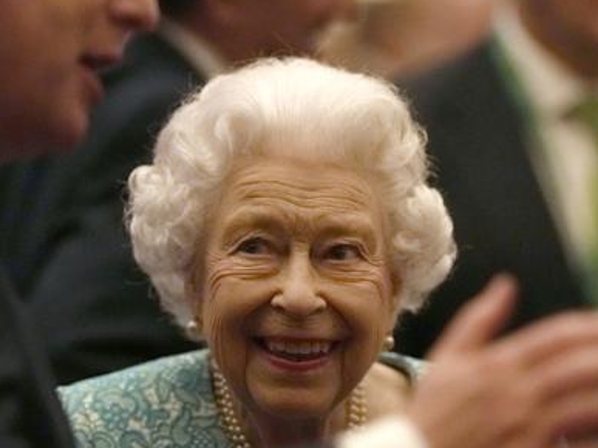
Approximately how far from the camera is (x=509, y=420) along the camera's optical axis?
201 centimetres

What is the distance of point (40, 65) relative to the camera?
2447 millimetres

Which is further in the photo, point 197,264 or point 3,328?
point 197,264

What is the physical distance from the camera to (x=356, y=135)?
10.7 ft

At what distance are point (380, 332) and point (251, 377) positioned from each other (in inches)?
8.4

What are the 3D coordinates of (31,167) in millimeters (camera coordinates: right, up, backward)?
(-504, 106, -4024)

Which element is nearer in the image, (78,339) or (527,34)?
(78,339)

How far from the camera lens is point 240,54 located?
439cm

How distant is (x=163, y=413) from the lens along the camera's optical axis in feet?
11.0

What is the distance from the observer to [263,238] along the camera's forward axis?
10.7ft

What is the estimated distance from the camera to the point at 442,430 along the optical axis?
2054mm

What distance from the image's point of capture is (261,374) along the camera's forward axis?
324 cm

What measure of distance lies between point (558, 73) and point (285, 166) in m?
1.63

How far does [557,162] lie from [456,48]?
3.92m

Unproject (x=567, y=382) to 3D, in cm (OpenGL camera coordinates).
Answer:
(25, -15, -198)

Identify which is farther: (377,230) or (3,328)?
(377,230)

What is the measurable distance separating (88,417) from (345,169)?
558mm

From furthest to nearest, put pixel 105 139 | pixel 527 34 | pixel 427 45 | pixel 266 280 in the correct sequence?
pixel 427 45 > pixel 527 34 > pixel 105 139 > pixel 266 280

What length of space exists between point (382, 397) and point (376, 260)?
10.2 inches

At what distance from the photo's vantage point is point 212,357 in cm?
335

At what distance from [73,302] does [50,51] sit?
50.2 inches

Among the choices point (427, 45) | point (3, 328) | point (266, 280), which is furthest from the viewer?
point (427, 45)

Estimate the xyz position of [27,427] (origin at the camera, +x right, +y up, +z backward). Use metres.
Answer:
(-0.27, -0.20, -2.16)
